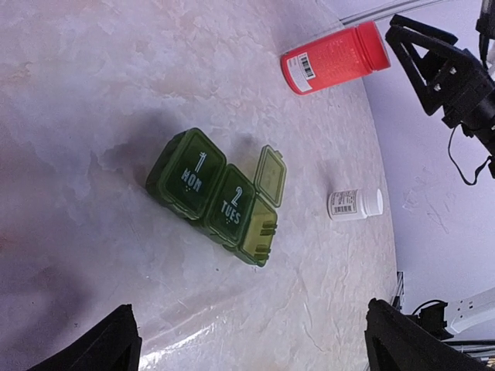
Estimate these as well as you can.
How wide is the small white bottle at x=358, y=204 where the fingers would close on it, in cm? Round it. Format: JSON
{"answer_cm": 3}

What distance is the lid at x=272, y=170 from the camera at, in cm? Round it. Format: JSON
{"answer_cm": 19}

